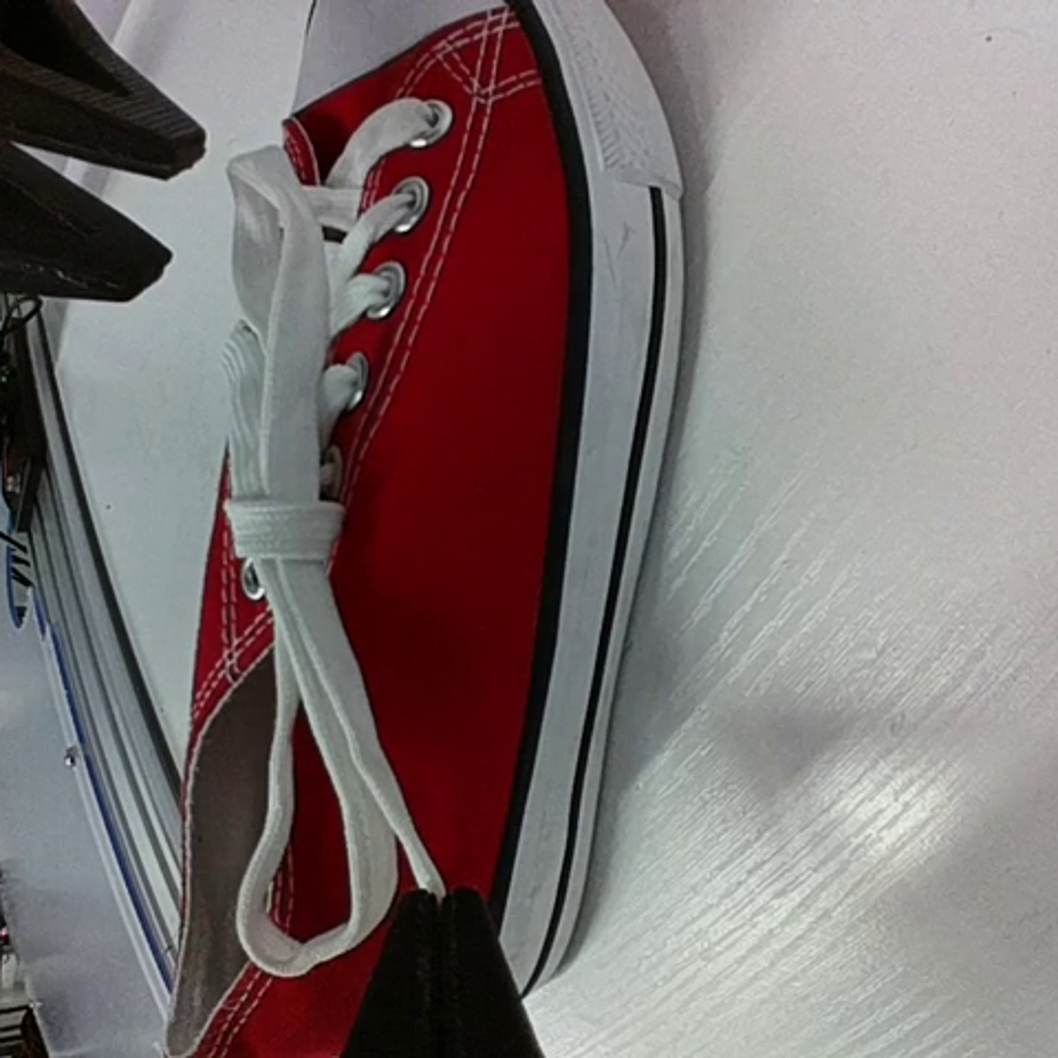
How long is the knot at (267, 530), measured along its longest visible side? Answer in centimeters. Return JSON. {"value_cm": 1.6}
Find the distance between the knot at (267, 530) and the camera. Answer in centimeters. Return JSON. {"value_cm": 10.8}
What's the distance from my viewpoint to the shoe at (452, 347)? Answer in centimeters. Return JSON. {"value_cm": 11.1}
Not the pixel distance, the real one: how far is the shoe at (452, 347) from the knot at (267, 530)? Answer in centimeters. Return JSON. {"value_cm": 3.8}
